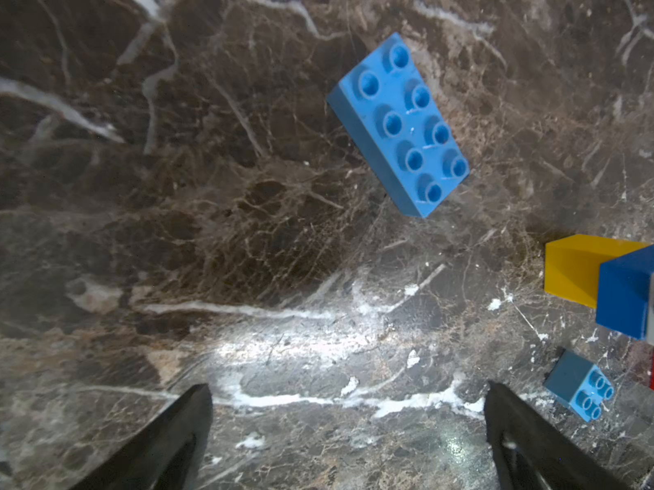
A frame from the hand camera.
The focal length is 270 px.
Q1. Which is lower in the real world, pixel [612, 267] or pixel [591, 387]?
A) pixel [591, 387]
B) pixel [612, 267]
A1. A)

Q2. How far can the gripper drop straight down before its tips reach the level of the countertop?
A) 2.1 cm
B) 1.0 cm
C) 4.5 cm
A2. C)

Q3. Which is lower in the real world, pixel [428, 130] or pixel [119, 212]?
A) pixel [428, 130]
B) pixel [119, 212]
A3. B)

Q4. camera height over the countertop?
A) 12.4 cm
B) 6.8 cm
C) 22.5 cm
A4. A)

